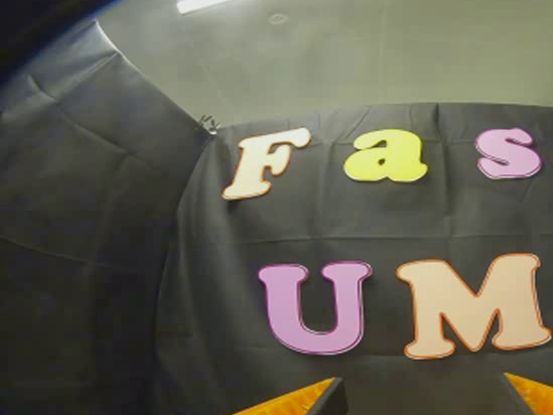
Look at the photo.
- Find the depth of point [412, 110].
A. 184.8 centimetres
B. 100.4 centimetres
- B
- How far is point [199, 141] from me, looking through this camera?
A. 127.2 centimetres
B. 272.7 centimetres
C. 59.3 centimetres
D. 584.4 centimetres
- A
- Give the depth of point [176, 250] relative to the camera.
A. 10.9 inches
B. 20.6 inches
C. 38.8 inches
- C
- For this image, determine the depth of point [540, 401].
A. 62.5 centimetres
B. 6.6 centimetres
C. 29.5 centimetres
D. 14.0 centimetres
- B
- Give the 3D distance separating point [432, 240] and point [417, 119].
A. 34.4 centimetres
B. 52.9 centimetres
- B
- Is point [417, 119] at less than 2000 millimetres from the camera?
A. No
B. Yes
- B
